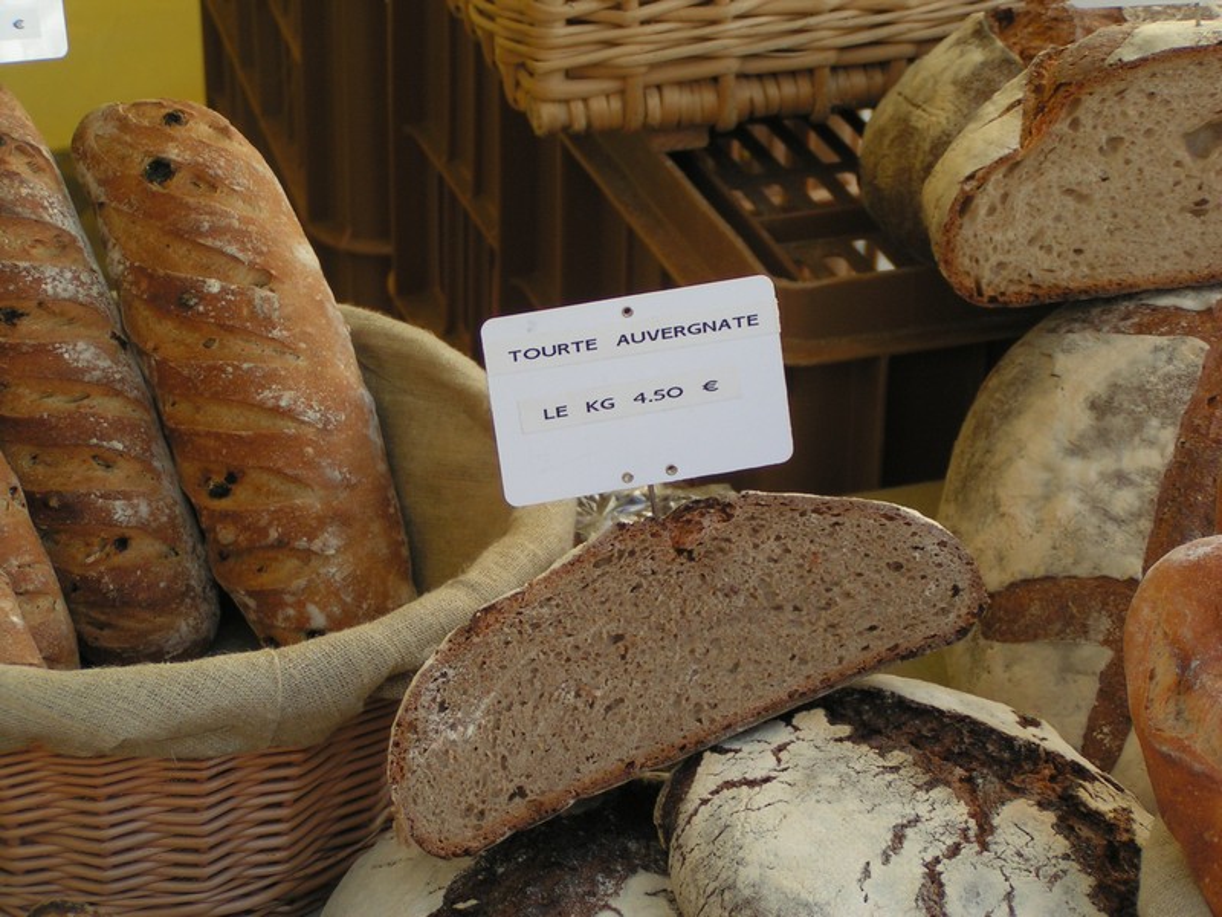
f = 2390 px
### The cut round loaf at pixel [665, 650] or the spot at [428, 442]: which one is nearer the camera?
The closer one is the cut round loaf at pixel [665, 650].

### The spot at [29, 330] or the spot at [908, 193]: which one is nearer the camera?
The closer one is the spot at [29, 330].

### Quick one: depth of the spot at [999, 737], in cm?
The camera is 104 centimeters from the spot at [999, 737].

### Report the point-to-point distance between the cut round loaf at pixel [665, 650] and the spot at [908, 193]. Use cm.
Straight line: 47 centimeters.

